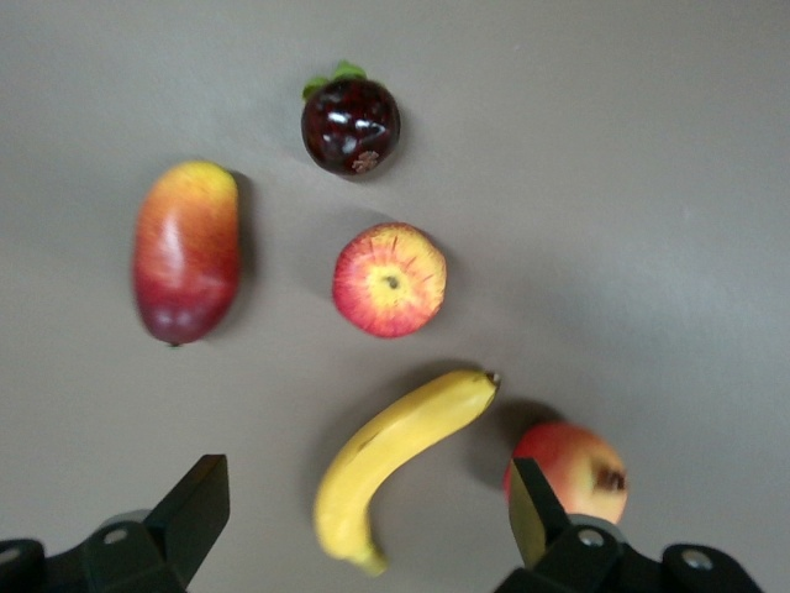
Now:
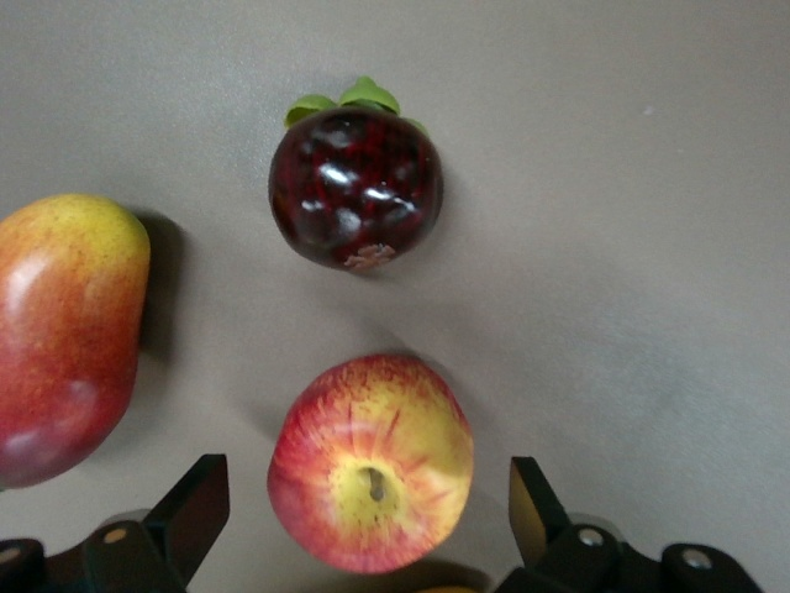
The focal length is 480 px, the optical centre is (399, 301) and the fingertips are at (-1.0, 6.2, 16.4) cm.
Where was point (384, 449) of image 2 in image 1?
[392, 257]
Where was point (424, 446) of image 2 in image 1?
[413, 252]
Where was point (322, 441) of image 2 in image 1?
[359, 260]
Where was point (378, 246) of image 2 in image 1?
[369, 152]
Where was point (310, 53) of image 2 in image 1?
[306, 54]
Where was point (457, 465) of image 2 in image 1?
[433, 261]
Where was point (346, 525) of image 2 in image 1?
[380, 306]
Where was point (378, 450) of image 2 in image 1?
[389, 259]
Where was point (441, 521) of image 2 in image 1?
[431, 294]
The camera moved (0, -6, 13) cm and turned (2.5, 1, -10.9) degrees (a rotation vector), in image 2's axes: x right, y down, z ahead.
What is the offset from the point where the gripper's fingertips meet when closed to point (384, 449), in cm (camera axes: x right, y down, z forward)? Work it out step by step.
In image 1: (392, 257)
Lens distortion: small
With the camera's turn undone = (392, 257) rotated by (-2.5, -1, 10.9) degrees = (390, 277)
Disparity in y = 277 − 449 = -172 px
Pixels from centre = 277 − 301 = -24 px
Depth = (focal length × move down − pixels from centre × move ahead) ÷ disparity = (480 × (-6) − (-24) × 13) ÷ (-172) = (-2880 − (-312)) ÷ (-172) = -2568 ÷ (-172) = 14.9 cm
Right of the camera = (x − centre x) × depth ÷ focal length = (384 − 399) × 14.9 ÷ 480 = -0.5 cm
Down from the camera = (y − centre y) × depth ÷ focal length = (449 − 301) × 14.9 ÷ 480 = 4.6 cm
Offset = (right, down, depth) − fingertips = (-0.5, 4.6, 14.9) − (-1.0, 6.2, 16.4) = (0.5, -1.6, -1.5) cm
Between the fingers? maybe
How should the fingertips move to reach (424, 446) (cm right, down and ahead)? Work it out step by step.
In image 1: (413, 252)
Lens distortion: small
With the camera's turn undone = (413, 252) rotated by (-2.5, -1, 10.9) degrees = (412, 276)
Disparity in y = 276 − 446 = -170 px
Pixels from centre = 276 − 301 = -25 px
Depth = (focal length × move down − pixels from centre × move ahead) ÷ disparity = (480 × (-6) − (-25) × 13) ÷ (-170) = (-2880 − (-325)) ÷ (-170) = -2555 ÷ (-170) = 15.0 cm
Right of the camera = (x − centre x) × depth ÷ focal length = (424 − 399) × 15.0 ÷ 480 = 0.8 cm
Down from the camera = (y − centre y) × depth ÷ focal length = (446 − 301) × 15.0 ÷ 480 = 4.5 cm
Offset = (right, down, depth) − fingertips = (0.8, 4.5, 15.0) − (-1.0, 6.2, 16.4) = (1.8, -1.7, -1.4) cm
Between the fingers? maybe
